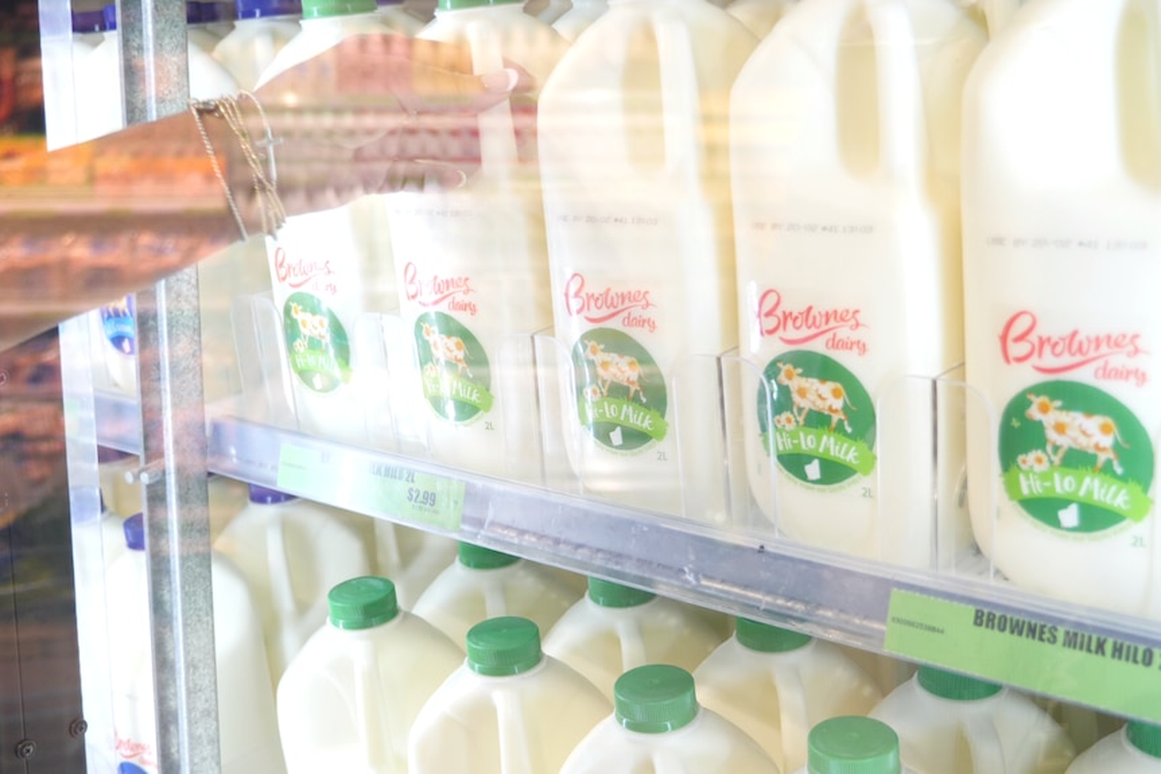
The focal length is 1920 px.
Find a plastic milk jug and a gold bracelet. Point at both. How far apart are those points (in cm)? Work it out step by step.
Plastic milk jug: pixel (292, 564), depth ≈ 126.9 cm
Gold bracelet: pixel (249, 155), depth ≈ 99.2 cm
Difference in the image plane ≈ 23.8 cm
Depth difference = 126.9 - 99.2 = 27.7 cm
Straight-line distance = √(difference in the image plane² + depth difference²) = √(23.8² + 27.7²) = 36.5 cm
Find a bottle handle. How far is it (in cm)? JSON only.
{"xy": [679, 96], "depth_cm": 91.2}
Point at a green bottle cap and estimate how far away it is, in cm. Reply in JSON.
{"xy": [655, 699], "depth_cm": 93.0}
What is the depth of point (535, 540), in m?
0.95
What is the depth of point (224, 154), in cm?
98.4
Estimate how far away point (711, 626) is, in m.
1.13
